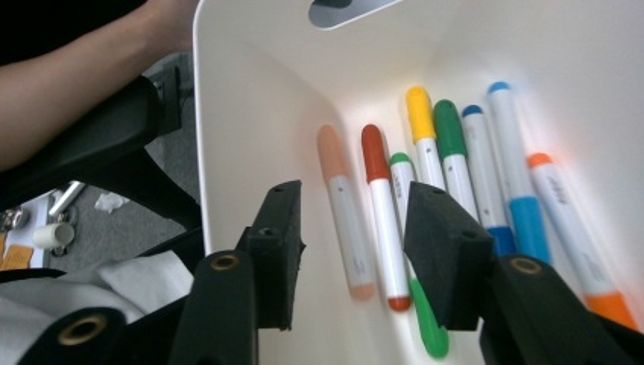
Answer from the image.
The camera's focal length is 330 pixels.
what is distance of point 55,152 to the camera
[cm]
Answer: Close to 31.9 cm.
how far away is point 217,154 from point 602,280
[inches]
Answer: Around 8.3 in.
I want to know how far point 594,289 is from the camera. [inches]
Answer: It's about 7.1 in away.
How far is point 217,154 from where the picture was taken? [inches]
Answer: 5.3 in.
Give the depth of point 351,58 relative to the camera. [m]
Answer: I'd say 0.224 m.
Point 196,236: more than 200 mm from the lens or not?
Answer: yes
